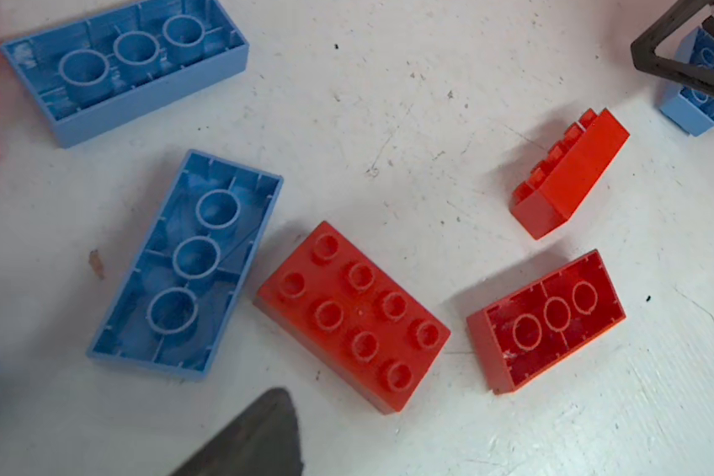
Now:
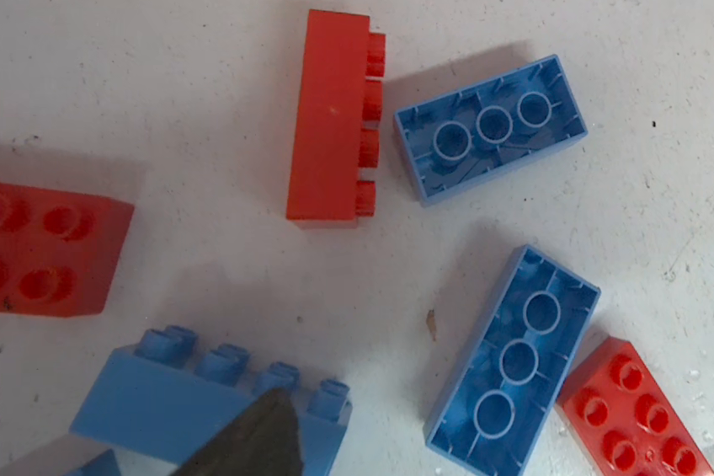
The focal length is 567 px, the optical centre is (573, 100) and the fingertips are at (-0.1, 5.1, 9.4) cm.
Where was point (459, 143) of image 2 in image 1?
[94, 69]
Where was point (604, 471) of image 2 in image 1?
[313, 337]
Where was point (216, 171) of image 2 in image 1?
out of view
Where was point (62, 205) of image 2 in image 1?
out of view
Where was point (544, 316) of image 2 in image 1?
[221, 211]
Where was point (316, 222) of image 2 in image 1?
out of view
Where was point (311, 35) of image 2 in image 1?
out of view
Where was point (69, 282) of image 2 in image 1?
out of view
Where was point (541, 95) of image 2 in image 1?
[191, 17]
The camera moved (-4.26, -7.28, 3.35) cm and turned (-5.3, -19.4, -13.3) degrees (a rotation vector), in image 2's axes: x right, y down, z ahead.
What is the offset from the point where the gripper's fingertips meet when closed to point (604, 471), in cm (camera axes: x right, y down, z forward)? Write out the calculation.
In image 1: (313, 337)
Lens distortion: small
With the camera's turn undone = (313, 337) rotated by (5.3, 19.4, 13.3) degrees = (489, 221)
Shift in y = 221 − 471 = -250 px
Pixels from centre = 221 − 100 = 121 px
Depth = (focal length × move down − pixels from centre × move ahead) ÷ shift = (567 × (-7.28) − 121 × 3.35) ÷ (-250) = (-4127.76 − 405.35) ÷ (-250) = -4533.11 ÷ (-250) = 18.1 cm
Right of the camera ≈ 1.0 cm
Down from the camera ≈ 11.0 cm
Offset = (right, down, depth) − fingertips = (1.0, 11.0, 18.1) − (-0.1, 5.1, 9.4) = (1.1, 5.9, 8.7) cm
Between the fingers? no
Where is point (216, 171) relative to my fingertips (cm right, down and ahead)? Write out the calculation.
In image 1: out of view, so can't triangulate
Estimated depth ≈ 19.3 cm
Right of the camera = (x − centre x) × depth ÷ focal length = (216 − 573) × 19.3 ÷ 567 = -12.2 cm
Down from the camera = (y − centre y) × depth ÷ focal length = (171 − 100) × 19.3 ÷ 567 = 2.4 cm
Offset = (right, down, depth) − fingertips = (-12.2, 2.4, 19.3) − (-0.1, 5.1, 9.4) = (-12.1, -2.7, 9.9) cm
Between the fingers? no
